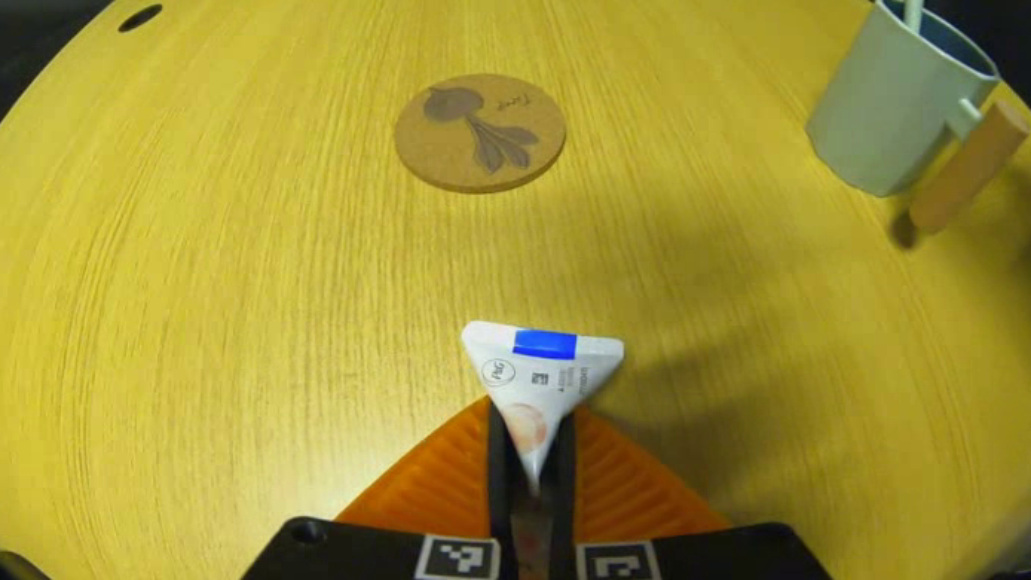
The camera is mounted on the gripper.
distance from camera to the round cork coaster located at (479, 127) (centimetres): 22.1
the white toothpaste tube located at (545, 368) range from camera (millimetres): 131
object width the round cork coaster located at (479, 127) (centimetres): 8.2
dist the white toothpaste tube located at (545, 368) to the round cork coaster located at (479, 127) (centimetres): 13.8
